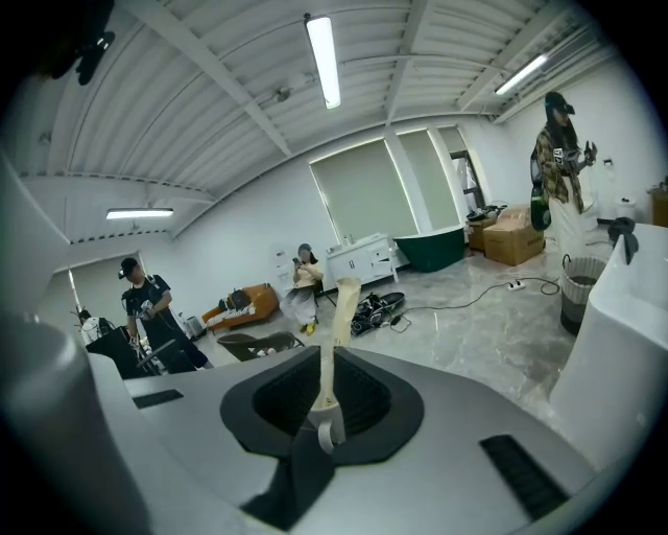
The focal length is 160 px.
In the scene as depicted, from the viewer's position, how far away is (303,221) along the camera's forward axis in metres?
2.88

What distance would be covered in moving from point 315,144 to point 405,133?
1.80 metres

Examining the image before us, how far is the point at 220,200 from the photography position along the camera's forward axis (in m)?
2.78

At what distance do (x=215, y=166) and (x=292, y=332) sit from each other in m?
2.98

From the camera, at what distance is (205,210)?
2.86 m

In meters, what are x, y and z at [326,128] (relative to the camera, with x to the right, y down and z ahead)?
(-0.088, -2.465, 2.214)

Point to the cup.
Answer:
(326,423)

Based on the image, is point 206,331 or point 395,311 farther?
point 206,331

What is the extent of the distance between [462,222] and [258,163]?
4.19m

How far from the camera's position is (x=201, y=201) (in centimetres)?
243.5

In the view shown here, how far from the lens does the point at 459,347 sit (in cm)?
89.1

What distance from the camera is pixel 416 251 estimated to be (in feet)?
7.37

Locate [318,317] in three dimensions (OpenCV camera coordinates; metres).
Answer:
(-0.185, 0.718, 2.298)

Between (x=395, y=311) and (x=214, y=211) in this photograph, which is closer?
(x=395, y=311)

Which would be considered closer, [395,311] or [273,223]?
[395,311]

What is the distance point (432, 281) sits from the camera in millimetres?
1979

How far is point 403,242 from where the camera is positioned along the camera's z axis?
2312 mm

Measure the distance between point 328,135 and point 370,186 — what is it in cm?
119.5
